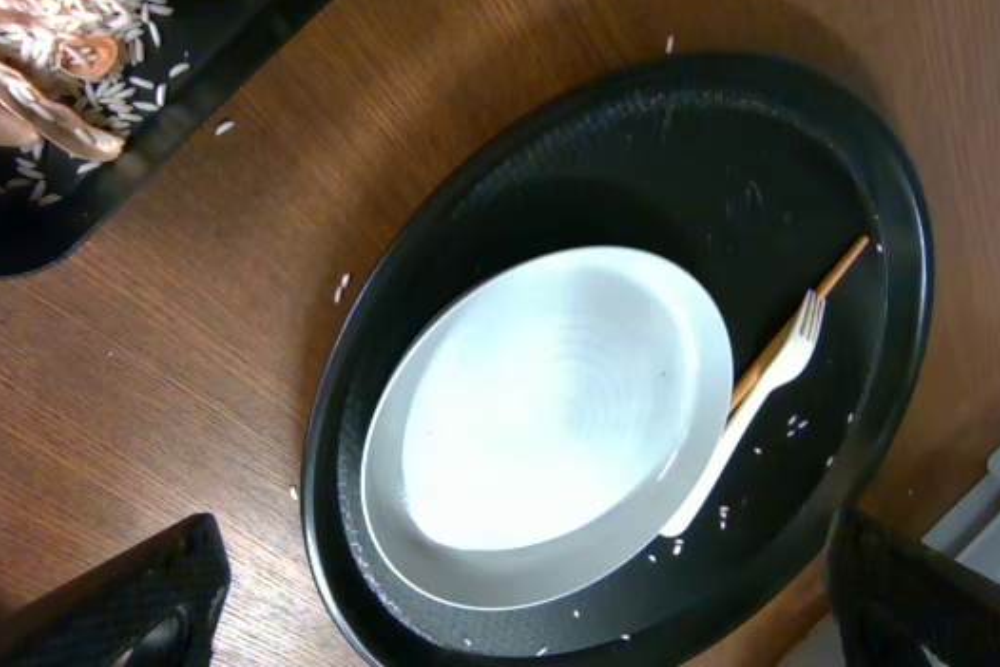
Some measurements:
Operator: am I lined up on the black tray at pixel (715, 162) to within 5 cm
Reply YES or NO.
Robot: NO
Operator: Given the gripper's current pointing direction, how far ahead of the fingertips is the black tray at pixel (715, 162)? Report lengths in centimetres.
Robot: Looks like 21.2 cm.
